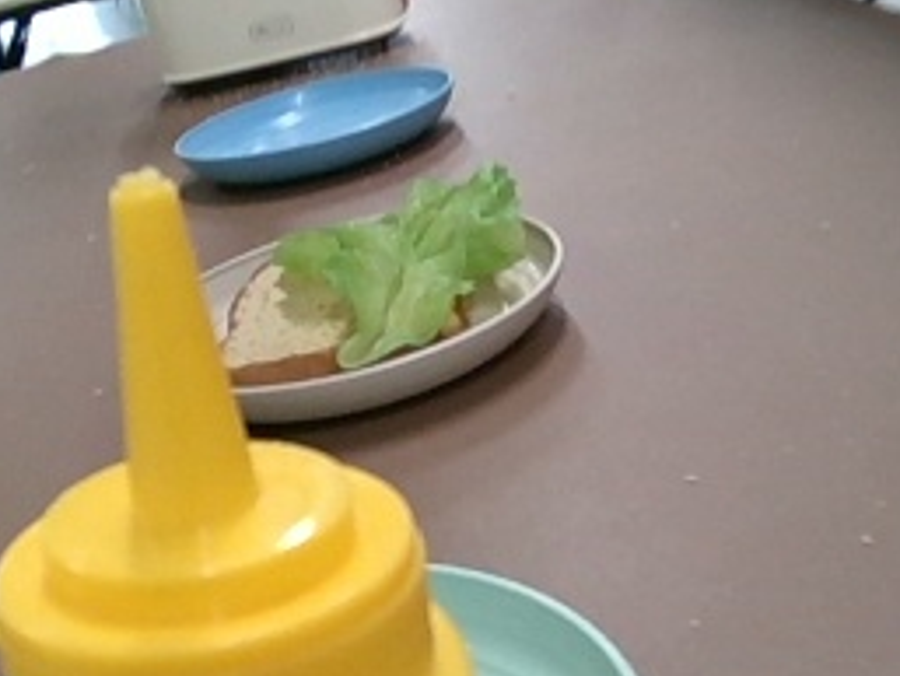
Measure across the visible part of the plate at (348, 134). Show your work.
Actual span ≈ 18.4 cm
Opposite edges: (182, 161), (451, 94)
Span in the image = √((451 − 182)² + (161 − 94)²) = 277 px
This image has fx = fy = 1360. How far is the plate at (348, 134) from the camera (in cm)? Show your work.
Depth = focal length × actual span ÷ span in the image = 1360 × 18.4 ÷ 277 = 90.3 cm
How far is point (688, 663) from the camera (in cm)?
36.6
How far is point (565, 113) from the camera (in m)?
0.893
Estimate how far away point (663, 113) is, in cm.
84.0
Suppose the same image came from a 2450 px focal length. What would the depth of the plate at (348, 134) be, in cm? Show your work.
Depth = focal length × actual span ÷ span in the image = 2450 × 18.4 ÷ 277 = 162.7 cm
